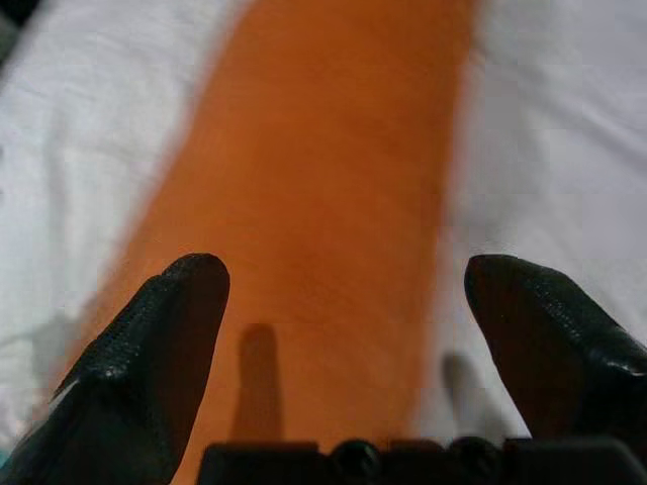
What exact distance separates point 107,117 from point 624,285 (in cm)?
51.8

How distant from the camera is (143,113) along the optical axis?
458 millimetres

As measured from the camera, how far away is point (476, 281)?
10.3cm

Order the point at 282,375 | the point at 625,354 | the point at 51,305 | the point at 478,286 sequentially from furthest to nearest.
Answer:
the point at 51,305
the point at 282,375
the point at 478,286
the point at 625,354

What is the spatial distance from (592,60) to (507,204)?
0.414 ft

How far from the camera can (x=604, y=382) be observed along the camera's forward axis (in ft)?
0.198

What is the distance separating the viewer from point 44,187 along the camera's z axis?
1.529ft

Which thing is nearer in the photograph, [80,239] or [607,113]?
[607,113]

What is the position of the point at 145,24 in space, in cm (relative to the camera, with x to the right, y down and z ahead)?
(-24.0, -28.9, 54.7)

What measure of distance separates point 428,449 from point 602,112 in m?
0.274

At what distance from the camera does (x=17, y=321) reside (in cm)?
39.0

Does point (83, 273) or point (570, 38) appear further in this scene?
point (83, 273)

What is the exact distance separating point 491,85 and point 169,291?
0.959 ft

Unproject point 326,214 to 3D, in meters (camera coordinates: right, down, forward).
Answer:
(0.001, -0.010, 0.157)

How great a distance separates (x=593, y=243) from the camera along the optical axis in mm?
202

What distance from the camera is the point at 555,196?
0.237 metres

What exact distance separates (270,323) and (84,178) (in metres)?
0.402

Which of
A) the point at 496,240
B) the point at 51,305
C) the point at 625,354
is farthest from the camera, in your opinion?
the point at 51,305

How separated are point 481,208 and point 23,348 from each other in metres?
0.408

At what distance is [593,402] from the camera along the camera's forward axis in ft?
0.204

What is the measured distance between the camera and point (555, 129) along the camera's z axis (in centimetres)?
26.0

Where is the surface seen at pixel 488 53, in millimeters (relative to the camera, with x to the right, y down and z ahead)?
(126, -143, 311)

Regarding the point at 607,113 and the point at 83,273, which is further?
the point at 83,273
